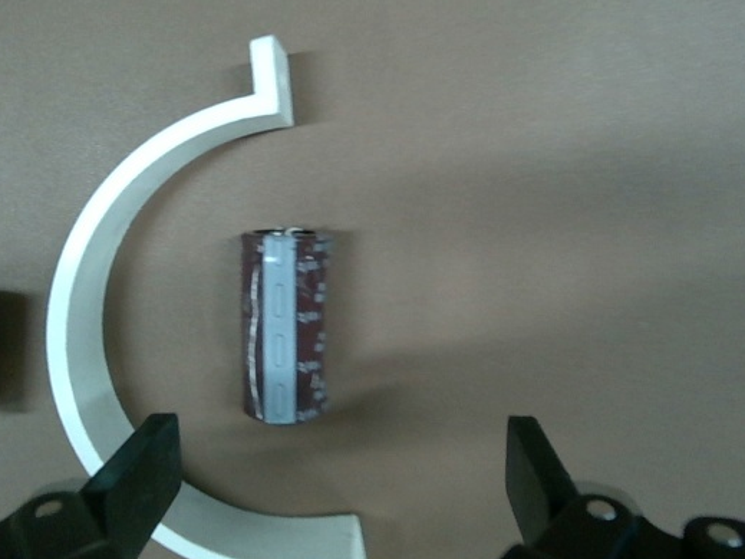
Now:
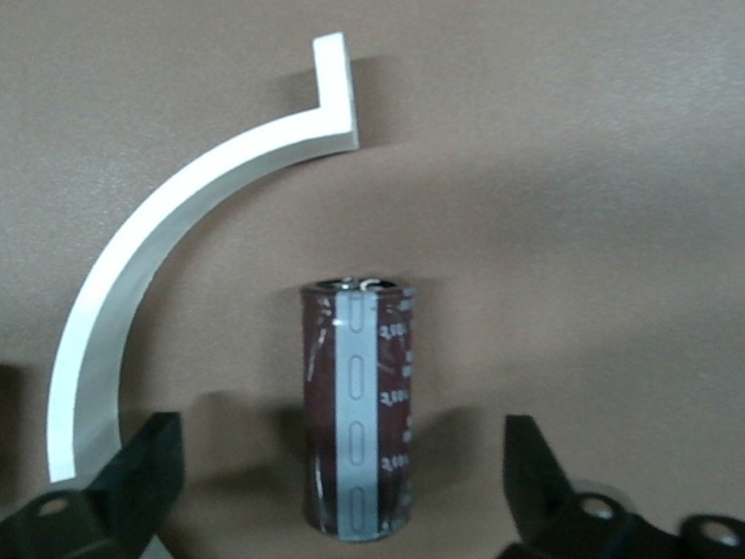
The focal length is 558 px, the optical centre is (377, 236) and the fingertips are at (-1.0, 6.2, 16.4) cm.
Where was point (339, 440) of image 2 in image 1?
[265, 348]
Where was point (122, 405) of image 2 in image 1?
[105, 326]
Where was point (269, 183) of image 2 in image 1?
[222, 152]
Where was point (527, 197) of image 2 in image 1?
[428, 168]
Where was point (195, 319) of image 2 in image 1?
[163, 259]
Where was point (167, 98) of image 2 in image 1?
[140, 82]
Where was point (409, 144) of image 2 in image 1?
[334, 123]
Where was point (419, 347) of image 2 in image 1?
[336, 281]
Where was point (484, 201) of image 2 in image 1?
[393, 171]
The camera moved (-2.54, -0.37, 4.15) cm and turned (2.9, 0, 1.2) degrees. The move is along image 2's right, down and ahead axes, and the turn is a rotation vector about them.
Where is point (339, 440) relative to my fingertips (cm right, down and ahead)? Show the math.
Same point in image 1: (265, 348)
Lens distortion: small
With the camera's turn undone = (265, 348) rotated by (-2.9, 0, -1.2) degrees = (266, 380)
Shift in x = 266 - 339 = -73 px
Pixels from centre = 266 - 377 = -111 px
Depth = (focal length · move right - pixels from centre · move ahead) / shift = (558 · (-2.54) - (-111) · 4.15) / (-73) = (-1417.32 - (-460.65)) / (-73) = -956.67 / (-73) = 13.1 cm
Right of the camera = (x - centre x) · depth / focal length = (339 - 377) · 13.1 / 558 = -0.9 cm
Down from the camera = (y - centre y) · depth / focal length = (440 - 236) · 13.1 / 558 = 4.8 cm
From the fingertips = (right, down, depth) - fingertips = (-0.9, 4.8, 13.1) - (-1.0, 6.2, 16.4) = (0.1, -1.4, -3.3) cm
Between the fingers? maybe
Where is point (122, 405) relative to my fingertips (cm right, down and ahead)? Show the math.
Same point in image 1: (105, 326)
Lens distortion: small
With the camera's turn undone = (105, 326) rotated by (-2.9, 0, -1.2) degrees = (105, 361)
Shift in y = 361 - 405 = -44 px
Pixels from centre = 361 - 236 = 125 px
Depth = (focal length · move down - pixels from centre · move ahead) / shift = (558 · (-0.37) - 125 · 4.15) / (-44) = (-206.46 - 518.75) / (-44) = -725.21 / (-44) = 16.5 cm
Right of the camera = (x - centre x) · depth / focal length = (122 - 377) · 16.5 / 558 = -7.5 cm
Down from the camera = (y - centre y) · depth / focal length = (405 - 236) · 16.5 / 558 = 5.0 cm
From the fingertips = (right, down, depth) - fingertips = (-7.5, 5.0, 16.5) - (-1.0, 6.2, 16.4) = (-6.5, -1.2, 0.1) cm
Between the fingers? no
